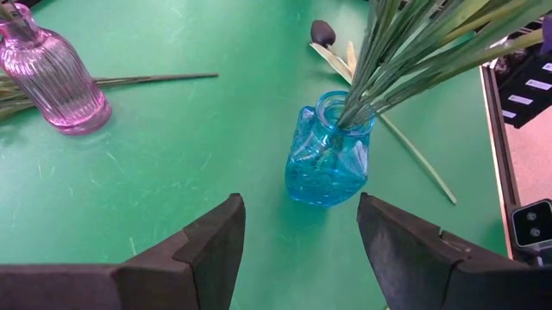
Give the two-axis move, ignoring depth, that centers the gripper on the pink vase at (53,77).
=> In the plane normal to the approach direction, the tool must move to align with the pink vase at (53,77) by 8.8 inches to the left and 1.5 inches up.
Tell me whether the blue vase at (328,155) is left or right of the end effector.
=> In the photo, the blue vase at (328,155) is found to the right of the gripper.
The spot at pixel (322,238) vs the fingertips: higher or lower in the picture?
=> The spot at pixel (322,238) is lower in the picture.
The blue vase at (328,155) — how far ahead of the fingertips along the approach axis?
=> The forward offset of the blue vase at (328,155) from the gripper's fingertips along the gripper's axis is 4.3 inches.
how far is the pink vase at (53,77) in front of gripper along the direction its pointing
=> The forward distance from the fingertips along the gripper's axis to the pink vase at (53,77) is 6.9 inches.
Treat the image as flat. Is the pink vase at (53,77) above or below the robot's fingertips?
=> In the image, the pink vase at (53,77) is above the robot's fingertips.
